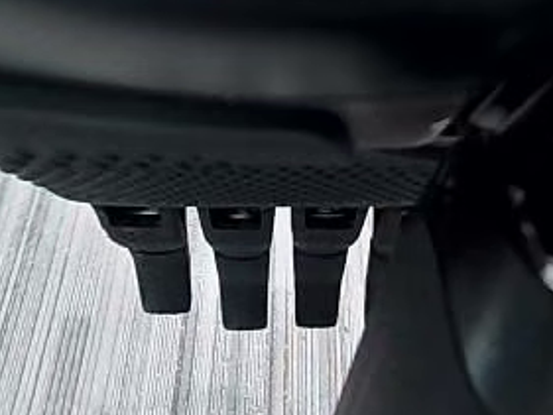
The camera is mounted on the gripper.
**Say the depth of pixel x=126, y=237.**
I'd say 13.6 cm.

**how far between pixel x=337, y=156 and pixel x=237, y=258**
It's about 8.7 cm.

**closer one? pixel x=162, y=364 / pixel x=237, y=258**
pixel x=237, y=258

**In this picture, how far from the camera is pixel x=223, y=185?**
It's roughly 8.0 cm from the lens.

**From this vantage point, how far off is pixel x=258, y=402?**
66.6 cm.

**What is the depth value of pixel x=337, y=156?**
About 6.7 cm from the camera.

**camera to pixel x=52, y=292 distance pls**
Depth: 73.7 cm.

